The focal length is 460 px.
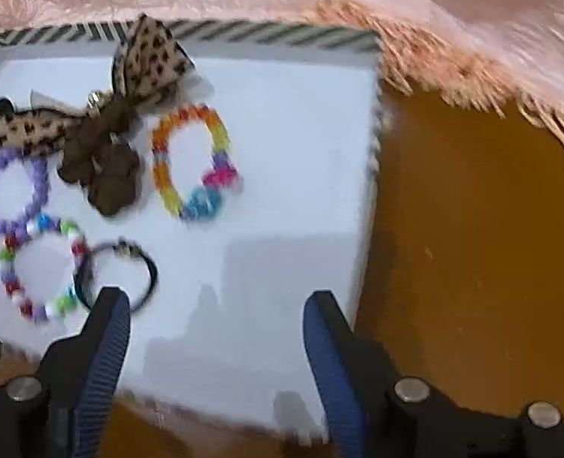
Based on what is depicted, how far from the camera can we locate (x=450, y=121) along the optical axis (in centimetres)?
27.3

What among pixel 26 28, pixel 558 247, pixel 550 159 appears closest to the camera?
pixel 558 247

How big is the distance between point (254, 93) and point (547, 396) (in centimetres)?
25.0

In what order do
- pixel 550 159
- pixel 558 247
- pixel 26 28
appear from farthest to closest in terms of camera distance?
pixel 26 28
pixel 550 159
pixel 558 247

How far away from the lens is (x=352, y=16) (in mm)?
295

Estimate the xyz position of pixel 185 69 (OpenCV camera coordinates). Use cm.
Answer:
(-5.9, -9.9, 27.1)

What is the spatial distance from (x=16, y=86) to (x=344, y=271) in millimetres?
299

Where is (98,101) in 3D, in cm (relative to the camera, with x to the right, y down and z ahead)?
(-12.0, -8.4, 27.8)

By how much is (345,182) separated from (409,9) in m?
0.142

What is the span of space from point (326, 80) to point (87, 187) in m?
0.166

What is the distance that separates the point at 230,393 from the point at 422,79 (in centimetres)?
22.6

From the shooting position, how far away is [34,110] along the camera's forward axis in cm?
26.0

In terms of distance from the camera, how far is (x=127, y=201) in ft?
0.837

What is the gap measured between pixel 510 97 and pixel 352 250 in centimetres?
15.6

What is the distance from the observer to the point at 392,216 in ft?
0.820

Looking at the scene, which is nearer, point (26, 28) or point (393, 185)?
point (393, 185)

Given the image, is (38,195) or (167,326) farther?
(38,195)

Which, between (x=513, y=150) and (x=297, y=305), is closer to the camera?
(x=297, y=305)

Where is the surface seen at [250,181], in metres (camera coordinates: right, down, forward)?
(-0.018, -0.027, 0.262)

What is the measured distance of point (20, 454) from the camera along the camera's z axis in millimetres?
60

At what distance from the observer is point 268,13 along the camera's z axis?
0.329 meters

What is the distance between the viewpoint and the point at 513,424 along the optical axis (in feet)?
0.254

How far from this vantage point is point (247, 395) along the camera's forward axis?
8.43 inches
